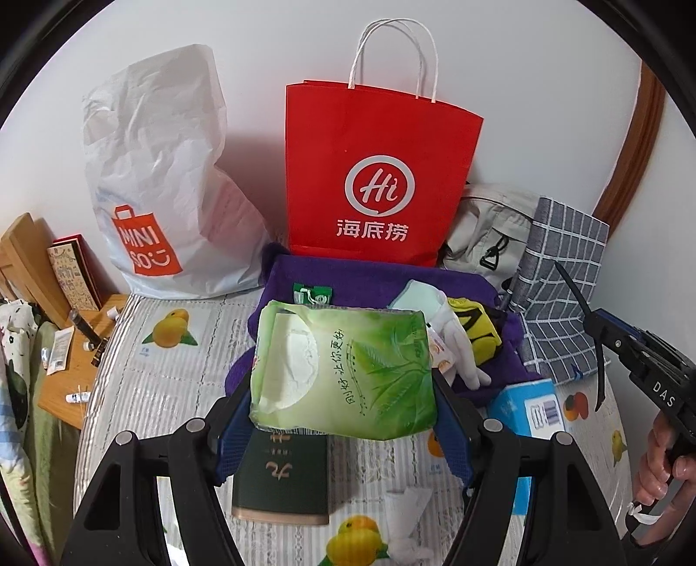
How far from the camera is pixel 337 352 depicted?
0.10 m

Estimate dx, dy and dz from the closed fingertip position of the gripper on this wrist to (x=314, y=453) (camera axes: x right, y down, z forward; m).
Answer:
(-0.023, 0.089, 0.062)

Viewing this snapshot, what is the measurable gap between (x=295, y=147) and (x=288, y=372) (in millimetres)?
261

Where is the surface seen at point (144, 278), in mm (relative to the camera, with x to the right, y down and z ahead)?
(-269, -33, 287)

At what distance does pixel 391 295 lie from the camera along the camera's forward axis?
390 mm

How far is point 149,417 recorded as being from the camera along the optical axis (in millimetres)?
233

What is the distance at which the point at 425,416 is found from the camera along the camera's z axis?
0.308ft

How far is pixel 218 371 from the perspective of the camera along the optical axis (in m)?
0.29

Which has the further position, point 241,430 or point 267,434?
point 267,434

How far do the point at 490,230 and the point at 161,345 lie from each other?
1.671 feet

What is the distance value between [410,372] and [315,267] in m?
0.29

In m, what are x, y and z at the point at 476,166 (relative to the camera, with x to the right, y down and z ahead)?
(0.234, -0.238, 0.384)

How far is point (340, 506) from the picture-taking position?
0.21 m

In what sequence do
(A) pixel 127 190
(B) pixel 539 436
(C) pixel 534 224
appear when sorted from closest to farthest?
(A) pixel 127 190
(B) pixel 539 436
(C) pixel 534 224

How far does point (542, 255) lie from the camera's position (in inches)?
11.95

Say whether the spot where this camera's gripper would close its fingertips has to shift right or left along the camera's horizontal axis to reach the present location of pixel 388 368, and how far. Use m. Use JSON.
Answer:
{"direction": "right", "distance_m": 0.018}

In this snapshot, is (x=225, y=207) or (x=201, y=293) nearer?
(x=225, y=207)

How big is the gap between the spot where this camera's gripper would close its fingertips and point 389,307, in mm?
249

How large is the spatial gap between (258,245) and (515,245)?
393 millimetres

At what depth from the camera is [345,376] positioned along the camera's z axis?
0.10m

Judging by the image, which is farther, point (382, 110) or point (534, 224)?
point (534, 224)

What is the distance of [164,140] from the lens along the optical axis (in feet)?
0.55

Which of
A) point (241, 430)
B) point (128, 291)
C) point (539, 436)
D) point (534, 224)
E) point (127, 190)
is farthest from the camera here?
point (128, 291)

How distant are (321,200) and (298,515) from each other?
333 mm

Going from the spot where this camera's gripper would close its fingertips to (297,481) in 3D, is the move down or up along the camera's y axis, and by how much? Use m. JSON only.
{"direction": "down", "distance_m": 0.107}

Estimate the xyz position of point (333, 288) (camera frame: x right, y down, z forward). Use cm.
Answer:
(-1.5, -2.1, 38.3)

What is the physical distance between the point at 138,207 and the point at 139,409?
23.3 cm
